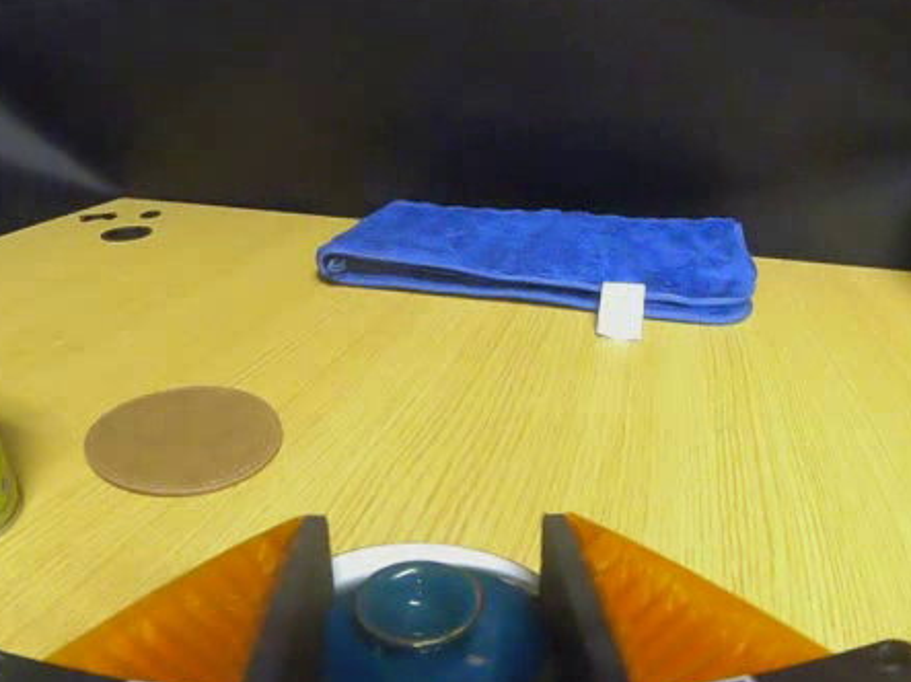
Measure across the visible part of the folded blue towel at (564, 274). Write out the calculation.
Physical span: about 38.0 cm
Endpoints: (317, 261), (754, 284)
Apparent span = sqrt((754 - 317)^2 + (284 - 261)^2) = 438 px
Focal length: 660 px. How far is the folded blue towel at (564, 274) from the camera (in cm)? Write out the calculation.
Distance = focal length * physical span / apparent span = 660 * 38.0 / 438 = 57.3 cm
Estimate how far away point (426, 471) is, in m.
0.290
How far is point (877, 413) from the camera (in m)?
0.315
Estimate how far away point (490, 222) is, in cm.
66.9
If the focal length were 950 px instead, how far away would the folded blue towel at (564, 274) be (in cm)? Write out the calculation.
Distance = focal length * physical span / apparent span = 950 * 38.0 / 438 = 82.4 cm
